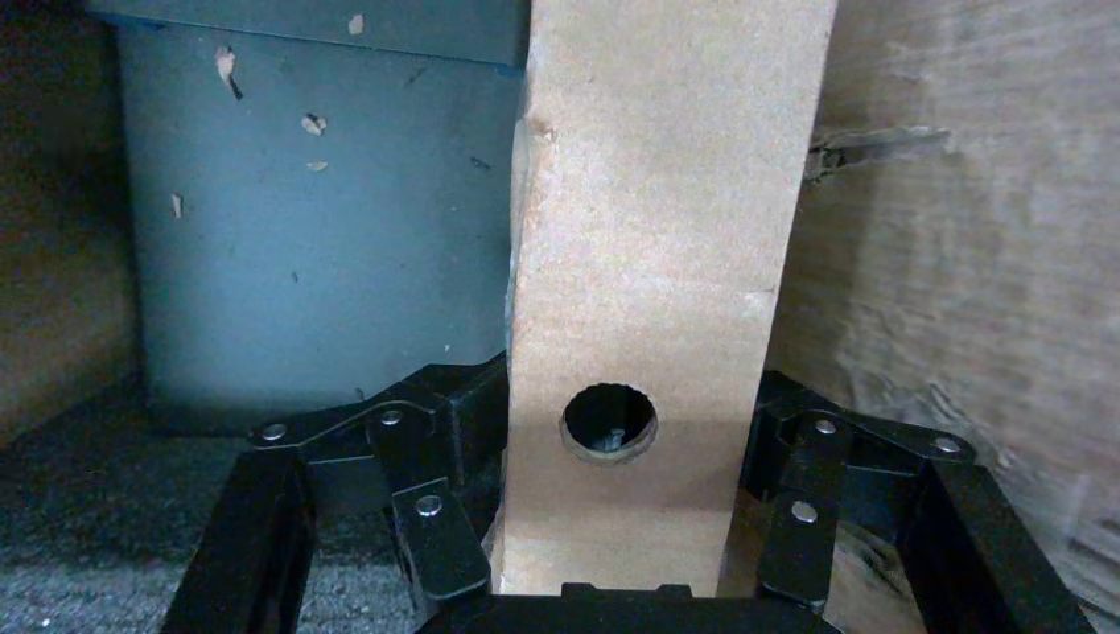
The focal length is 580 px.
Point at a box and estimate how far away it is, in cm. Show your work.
Position in the image: (661, 238)
Edges: (514, 278), (774, 310)
Apparent size = √((774 − 514)² + (310 − 278)²) = 262 px
True size ≈ 5.1 cm
Distance = focal length × true size ÷ apparent size = 580 × 5.1 ÷ 262 = 11.3 cm
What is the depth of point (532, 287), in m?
0.11
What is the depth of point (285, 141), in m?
0.24
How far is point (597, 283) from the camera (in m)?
0.11
